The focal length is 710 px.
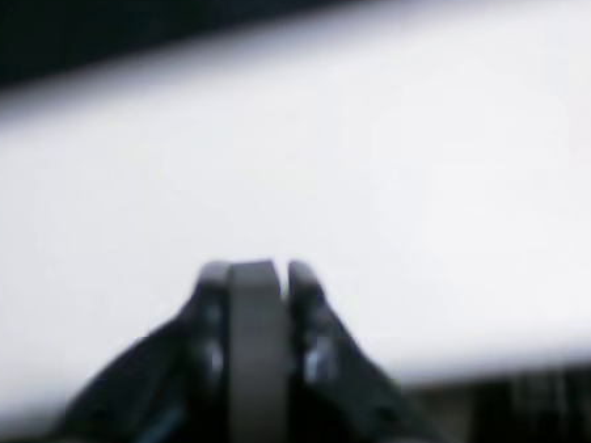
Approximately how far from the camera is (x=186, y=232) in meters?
0.207

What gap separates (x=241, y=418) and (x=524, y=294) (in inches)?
4.78

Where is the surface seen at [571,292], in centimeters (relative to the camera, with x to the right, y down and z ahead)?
(7.3, 2.0, 19.3)

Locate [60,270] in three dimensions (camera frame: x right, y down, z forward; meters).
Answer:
(-0.070, 0.015, 0.207)

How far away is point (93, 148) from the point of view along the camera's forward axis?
0.710 feet

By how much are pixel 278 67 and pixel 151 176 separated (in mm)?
50

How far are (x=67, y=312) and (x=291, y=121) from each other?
0.086 meters

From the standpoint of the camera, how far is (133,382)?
87 millimetres

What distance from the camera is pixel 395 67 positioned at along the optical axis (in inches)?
8.51

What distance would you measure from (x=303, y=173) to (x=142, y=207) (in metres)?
0.048

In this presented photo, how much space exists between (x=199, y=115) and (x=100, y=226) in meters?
0.044

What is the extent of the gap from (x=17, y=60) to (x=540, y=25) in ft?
0.516

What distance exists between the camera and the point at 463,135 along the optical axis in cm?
20.8

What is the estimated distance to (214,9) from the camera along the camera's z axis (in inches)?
8.92

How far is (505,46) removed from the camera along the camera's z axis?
0.704 ft

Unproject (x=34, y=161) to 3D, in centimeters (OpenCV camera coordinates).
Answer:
(-8.0, -1.8, 21.7)

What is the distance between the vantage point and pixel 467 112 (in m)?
0.210

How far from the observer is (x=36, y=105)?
0.728 ft
